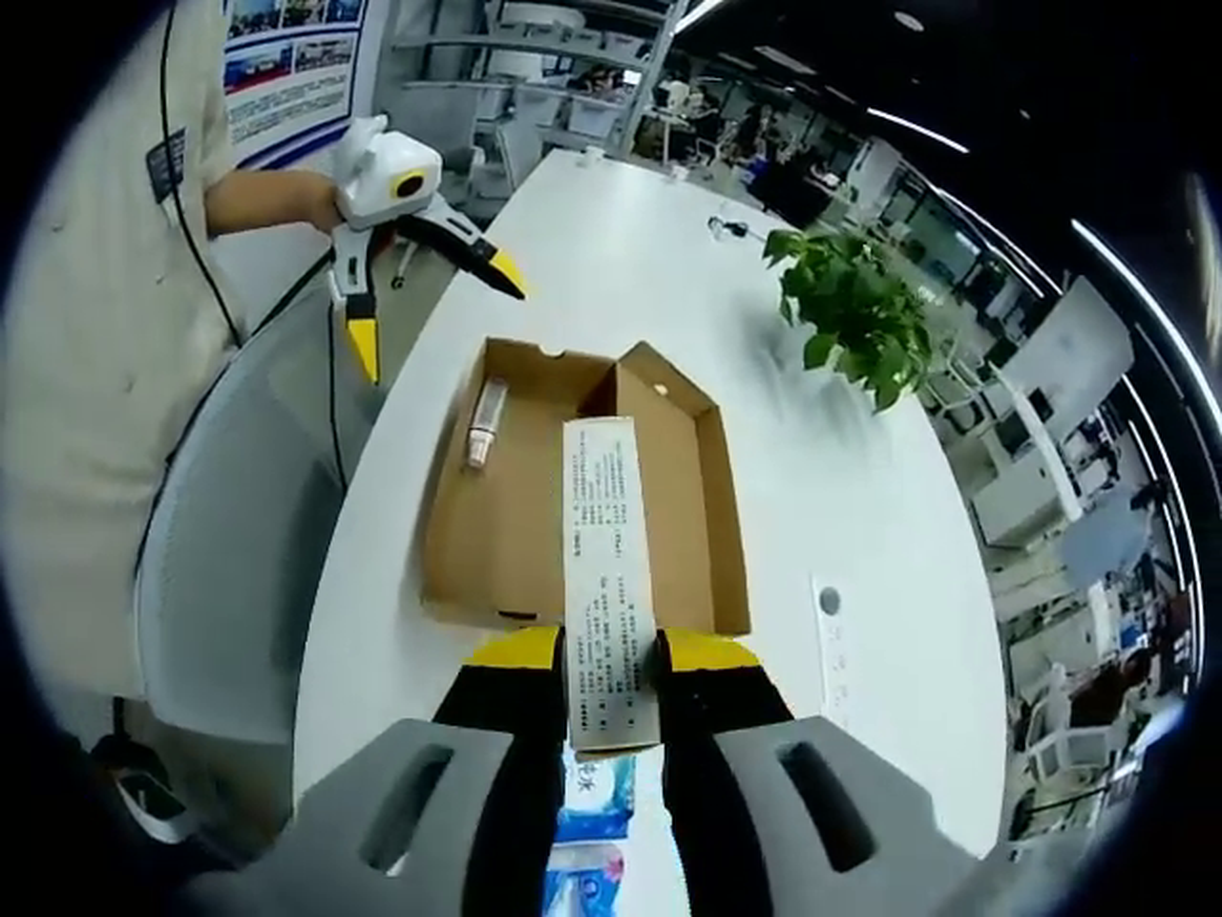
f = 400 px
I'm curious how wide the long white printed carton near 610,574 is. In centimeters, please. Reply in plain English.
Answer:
Edge to edge, the long white printed carton near 610,574 spans 2.6 cm.
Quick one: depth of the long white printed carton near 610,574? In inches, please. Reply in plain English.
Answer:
In camera coordinates, the long white printed carton near 610,574 has a depth of 4.8 in.
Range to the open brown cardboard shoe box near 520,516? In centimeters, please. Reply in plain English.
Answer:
From the lens, the open brown cardboard shoe box near 520,516 is about 40.9 cm away.
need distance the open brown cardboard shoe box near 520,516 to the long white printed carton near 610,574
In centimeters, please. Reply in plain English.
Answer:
Going straight from the open brown cardboard shoe box near 520,516 to the long white printed carton near 610,574 covers 30.4 cm.
